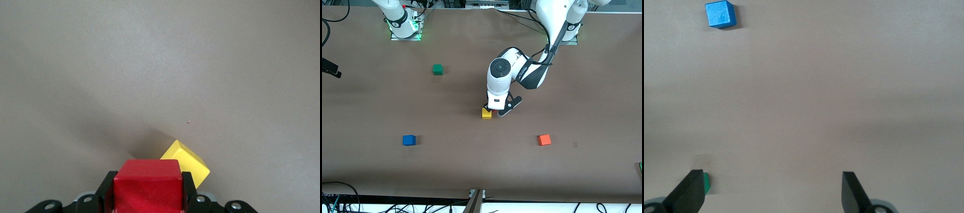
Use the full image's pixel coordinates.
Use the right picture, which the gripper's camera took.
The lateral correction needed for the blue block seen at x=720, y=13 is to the left.
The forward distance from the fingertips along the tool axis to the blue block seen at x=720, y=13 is 36.6 cm.
